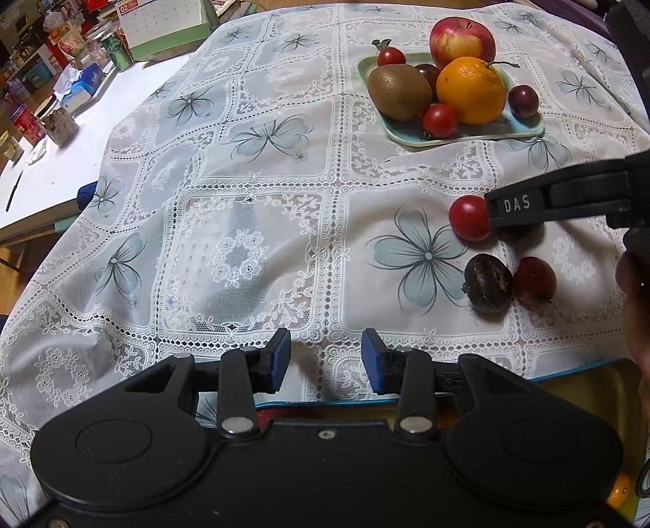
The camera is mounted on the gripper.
1. What distance is the spot at pixel 265,342 from the camera at?
Options: 0.034 m | 0.105 m | 0.182 m | 0.060 m
0.182 m
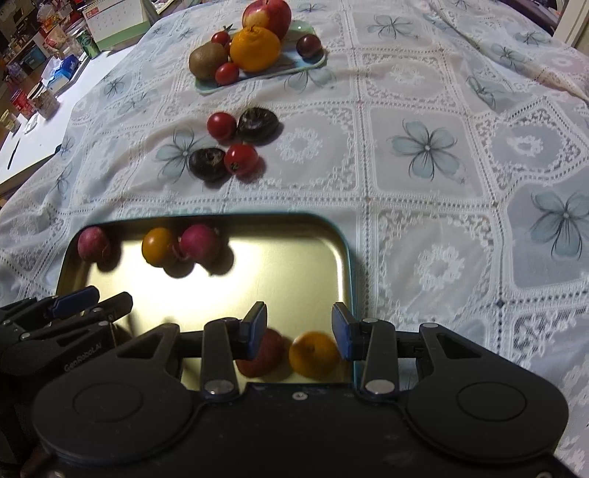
2. What distance is the spot at pixel 293,10 from the camera at?
Options: 1.599 m | 0.394 m | 0.195 m | 0.793 m
0.394 m
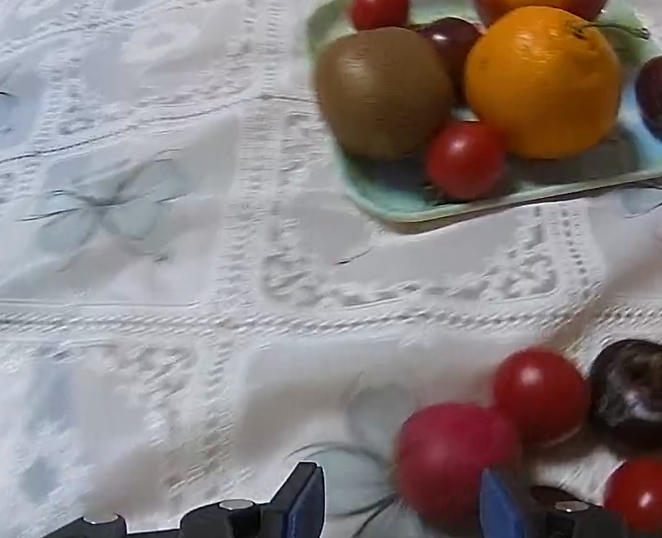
3. What distance is the spot at pixel 130,72 from the camera at?
Options: 0.637 m | 0.163 m | 0.322 m
0.322 m
